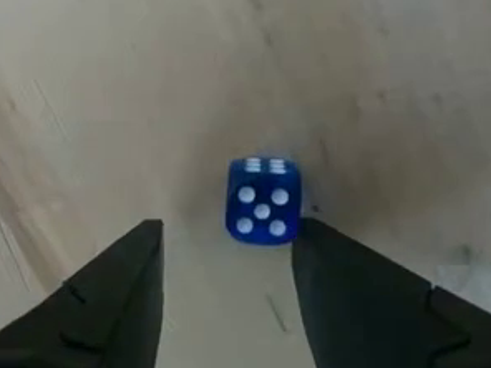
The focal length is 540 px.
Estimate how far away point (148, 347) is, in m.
0.086
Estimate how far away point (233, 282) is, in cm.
11.5
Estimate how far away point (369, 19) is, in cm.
10.1
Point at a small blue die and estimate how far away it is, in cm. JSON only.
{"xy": [264, 194], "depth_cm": 10.3}
